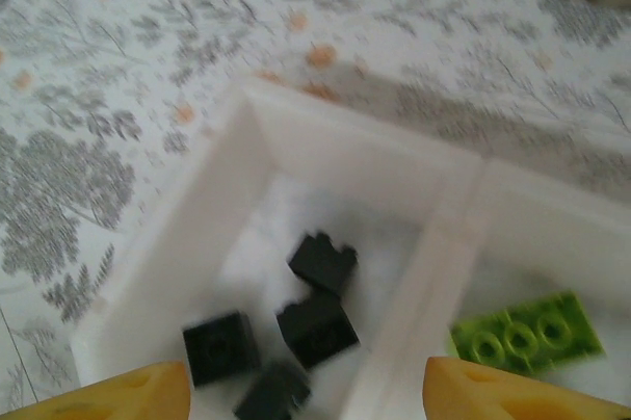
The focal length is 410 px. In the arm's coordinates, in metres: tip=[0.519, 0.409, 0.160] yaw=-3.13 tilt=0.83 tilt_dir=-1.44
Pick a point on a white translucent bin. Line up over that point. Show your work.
White translucent bin: at (389, 172)
Going straight down, the gripper lands at: (338, 383)
Gap right in the picture ≈ 0.032 m
Gap up in the picture ≈ 0.091 m
Picture right, in the arm's axes = (cos(yaw), sin(yaw)) = (cos(-3.13), sin(-3.13)) = (-1.000, -0.012)
Picture up, in the arm's axes = (-sin(yaw), cos(yaw)) = (0.012, -1.000)
Move = gap right * picture right + gap up * picture up = 0.032 * (-1.000, -0.012) + 0.091 * (0.012, -1.000) = (-0.031, -0.091) m
Target = tip + move = (0.519, 0.409) + (-0.031, -0.091) = (0.488, 0.318) m
Length of the move = sqrt((-0.031)^2 + (-0.091)^2) = 0.096 m
Lined up already (within 0.02 m)? 0.096 >= 0.02, so no
